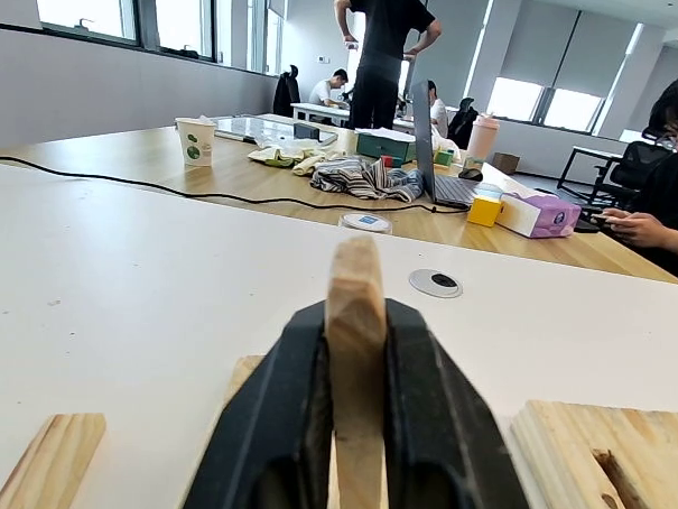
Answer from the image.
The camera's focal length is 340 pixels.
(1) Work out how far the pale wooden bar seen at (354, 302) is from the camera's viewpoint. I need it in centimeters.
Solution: 6.7 centimeters.
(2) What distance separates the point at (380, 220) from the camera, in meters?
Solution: 0.515 meters.
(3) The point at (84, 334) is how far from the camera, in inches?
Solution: 8.2 inches.
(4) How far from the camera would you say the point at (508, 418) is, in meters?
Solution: 0.182 meters.
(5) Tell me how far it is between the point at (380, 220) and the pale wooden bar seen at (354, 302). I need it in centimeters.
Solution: 45.6 centimeters.
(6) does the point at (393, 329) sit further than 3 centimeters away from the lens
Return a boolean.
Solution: True
